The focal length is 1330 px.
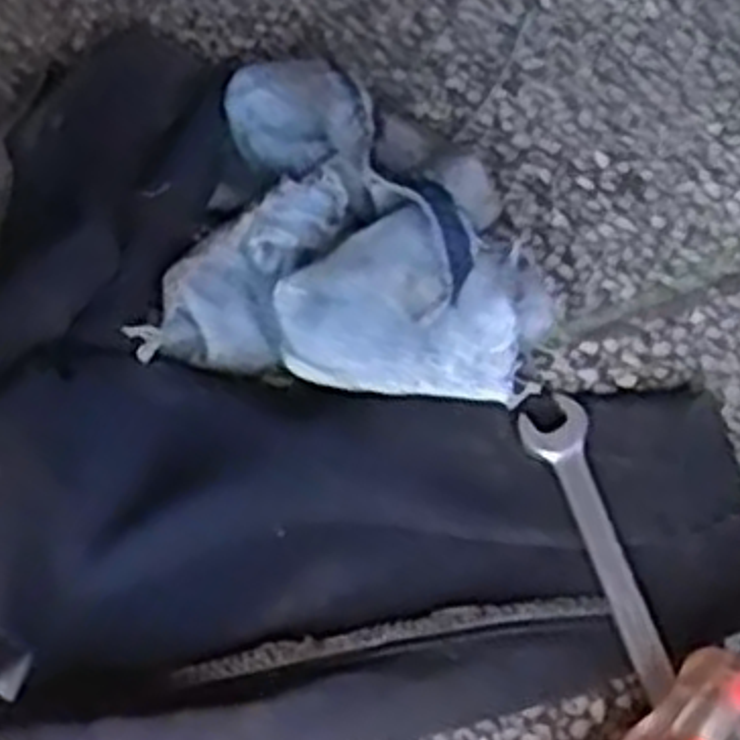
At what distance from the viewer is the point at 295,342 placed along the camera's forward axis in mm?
376

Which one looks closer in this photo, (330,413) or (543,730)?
(543,730)

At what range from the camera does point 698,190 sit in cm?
43.0

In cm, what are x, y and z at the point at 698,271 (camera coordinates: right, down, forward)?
(10.4, -3.1, 41.5)

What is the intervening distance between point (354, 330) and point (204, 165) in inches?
3.64

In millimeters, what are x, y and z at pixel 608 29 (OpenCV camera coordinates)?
(84, -120, 468)

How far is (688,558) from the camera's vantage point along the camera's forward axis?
36.6 centimetres

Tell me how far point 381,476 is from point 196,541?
5.5 cm

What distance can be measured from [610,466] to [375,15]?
0.647 feet

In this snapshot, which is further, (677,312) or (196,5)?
(196,5)

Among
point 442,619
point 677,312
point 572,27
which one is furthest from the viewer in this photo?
point 572,27

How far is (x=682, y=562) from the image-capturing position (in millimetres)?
366

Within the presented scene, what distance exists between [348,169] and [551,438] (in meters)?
0.100

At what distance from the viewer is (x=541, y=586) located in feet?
1.202

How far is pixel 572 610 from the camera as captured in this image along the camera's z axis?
360 mm

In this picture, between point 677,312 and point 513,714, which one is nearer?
point 513,714

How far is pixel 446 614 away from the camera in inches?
14.24

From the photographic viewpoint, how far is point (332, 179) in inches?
15.87

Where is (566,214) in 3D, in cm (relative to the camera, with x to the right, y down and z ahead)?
(6.4, -5.1, 43.1)

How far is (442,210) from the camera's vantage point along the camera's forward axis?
0.363 m

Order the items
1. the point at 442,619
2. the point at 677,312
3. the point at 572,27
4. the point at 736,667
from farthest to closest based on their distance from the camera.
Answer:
the point at 572,27
the point at 677,312
the point at 442,619
the point at 736,667

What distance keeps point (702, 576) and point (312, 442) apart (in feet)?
0.379

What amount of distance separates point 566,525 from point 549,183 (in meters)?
0.124
